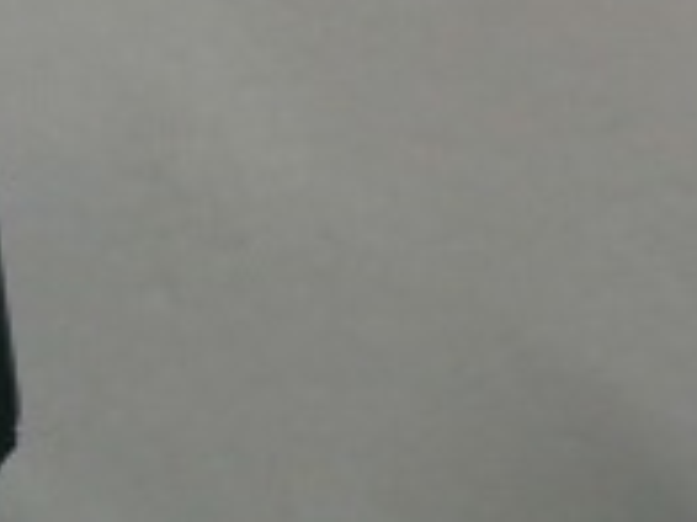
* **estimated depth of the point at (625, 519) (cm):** 13.9
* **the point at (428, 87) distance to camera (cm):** 16.0
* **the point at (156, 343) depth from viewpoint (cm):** 14.8
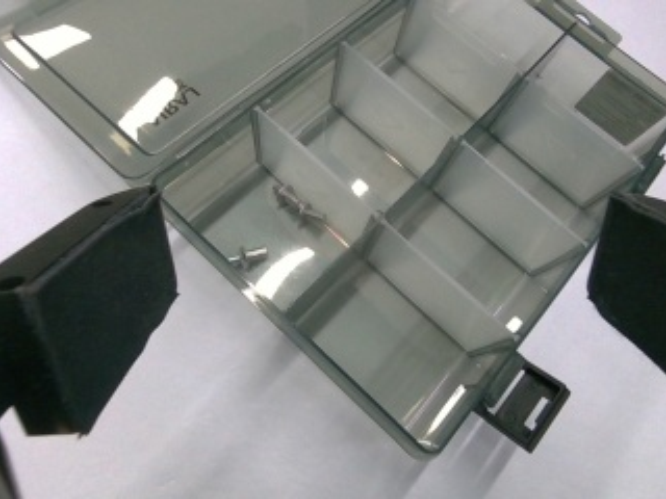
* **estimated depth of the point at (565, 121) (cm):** 19.2
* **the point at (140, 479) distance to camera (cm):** 16.1
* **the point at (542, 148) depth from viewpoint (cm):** 21.1
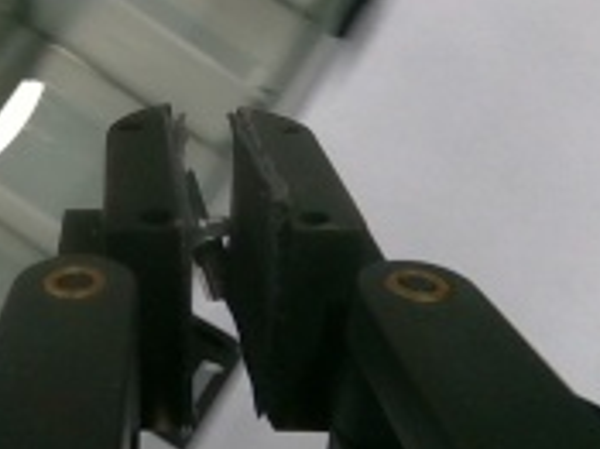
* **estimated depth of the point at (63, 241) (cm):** 9.3
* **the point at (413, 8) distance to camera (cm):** 22.9
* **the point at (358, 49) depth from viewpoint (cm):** 22.1
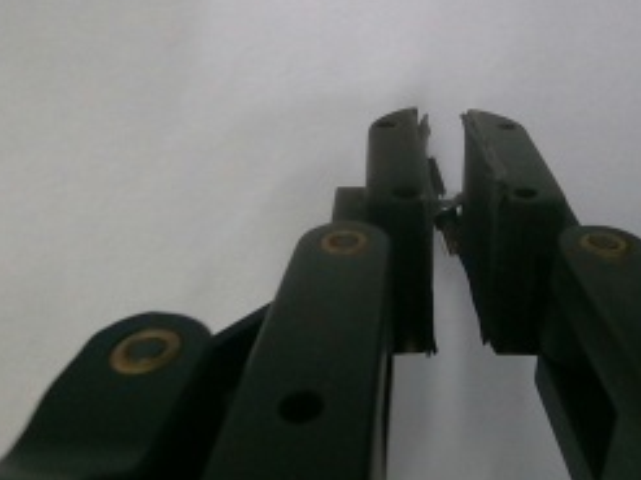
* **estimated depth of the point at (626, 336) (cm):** 5.8
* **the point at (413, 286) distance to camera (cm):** 8.8
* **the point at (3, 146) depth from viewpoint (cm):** 12.0
